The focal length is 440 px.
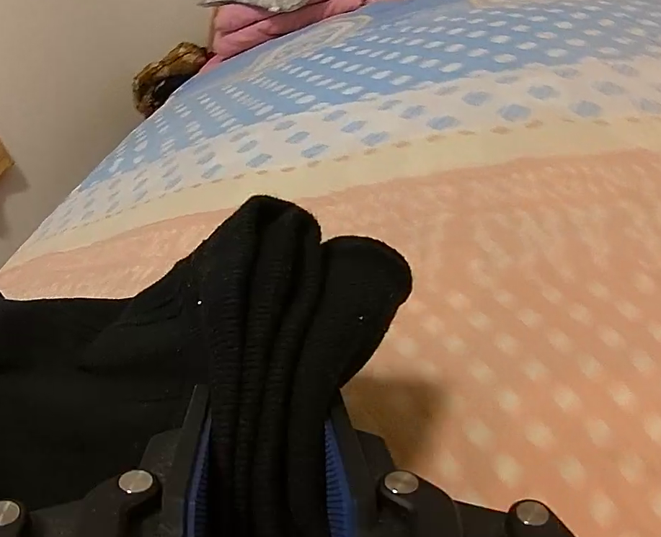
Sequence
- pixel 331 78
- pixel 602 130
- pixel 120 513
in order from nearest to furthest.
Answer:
pixel 120 513, pixel 602 130, pixel 331 78

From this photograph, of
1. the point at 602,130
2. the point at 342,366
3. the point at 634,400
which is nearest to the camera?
the point at 342,366

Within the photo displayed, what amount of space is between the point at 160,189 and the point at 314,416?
1.826 ft

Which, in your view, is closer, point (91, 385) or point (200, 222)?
point (91, 385)

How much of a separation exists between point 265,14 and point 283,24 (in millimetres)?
72

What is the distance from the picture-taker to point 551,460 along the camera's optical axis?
138 mm

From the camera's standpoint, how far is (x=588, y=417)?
0.143 meters

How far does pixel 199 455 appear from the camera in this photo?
0.276 feet

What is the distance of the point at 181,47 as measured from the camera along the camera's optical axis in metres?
1.641

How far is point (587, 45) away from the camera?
1.471ft

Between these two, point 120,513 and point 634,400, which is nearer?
point 120,513

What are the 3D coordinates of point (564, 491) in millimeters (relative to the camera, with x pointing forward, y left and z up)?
(126, -85, -76)

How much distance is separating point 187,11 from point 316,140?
1747 millimetres

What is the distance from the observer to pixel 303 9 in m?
1.193

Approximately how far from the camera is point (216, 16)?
1307 millimetres

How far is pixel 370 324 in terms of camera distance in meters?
0.118

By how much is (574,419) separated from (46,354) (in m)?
0.249

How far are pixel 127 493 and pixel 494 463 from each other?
130 millimetres

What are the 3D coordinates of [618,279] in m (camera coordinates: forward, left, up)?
(0.185, -0.143, -0.004)

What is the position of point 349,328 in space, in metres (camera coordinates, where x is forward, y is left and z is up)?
(0.115, -0.005, -0.015)

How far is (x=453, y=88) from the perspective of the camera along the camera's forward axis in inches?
18.56

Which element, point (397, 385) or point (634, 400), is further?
point (397, 385)

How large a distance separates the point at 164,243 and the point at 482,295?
34.6 centimetres
